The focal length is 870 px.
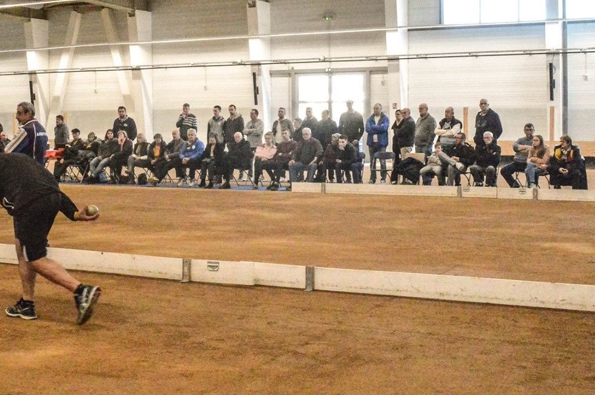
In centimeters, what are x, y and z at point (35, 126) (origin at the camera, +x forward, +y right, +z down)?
(869, -267, -73)

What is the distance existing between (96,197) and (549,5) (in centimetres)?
1160

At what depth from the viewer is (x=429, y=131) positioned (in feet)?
53.5

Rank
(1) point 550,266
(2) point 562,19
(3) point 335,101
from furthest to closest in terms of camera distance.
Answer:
(3) point 335,101 → (2) point 562,19 → (1) point 550,266

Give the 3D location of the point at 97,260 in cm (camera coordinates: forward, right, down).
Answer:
(699, -163, 51)

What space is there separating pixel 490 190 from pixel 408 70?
841 cm

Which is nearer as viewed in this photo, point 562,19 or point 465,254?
point 465,254

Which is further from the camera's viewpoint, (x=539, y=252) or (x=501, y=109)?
(x=501, y=109)

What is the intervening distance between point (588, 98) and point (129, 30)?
11909 mm

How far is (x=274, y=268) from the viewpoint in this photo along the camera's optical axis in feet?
21.2

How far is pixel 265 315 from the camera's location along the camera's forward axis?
18.2 ft

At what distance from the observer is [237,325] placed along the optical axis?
526cm

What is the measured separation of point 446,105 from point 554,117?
2499mm

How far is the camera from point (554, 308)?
5.76 meters

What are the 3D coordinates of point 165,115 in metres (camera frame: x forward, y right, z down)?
(24.36, -3.73, -2.31)

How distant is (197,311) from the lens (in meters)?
5.62

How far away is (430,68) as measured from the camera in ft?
70.5

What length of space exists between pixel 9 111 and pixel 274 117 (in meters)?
9.13

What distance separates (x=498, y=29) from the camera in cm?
2073

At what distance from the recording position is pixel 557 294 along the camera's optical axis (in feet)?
18.9

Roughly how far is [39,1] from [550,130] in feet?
38.2

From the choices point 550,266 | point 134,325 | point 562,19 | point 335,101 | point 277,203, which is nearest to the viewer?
point 134,325
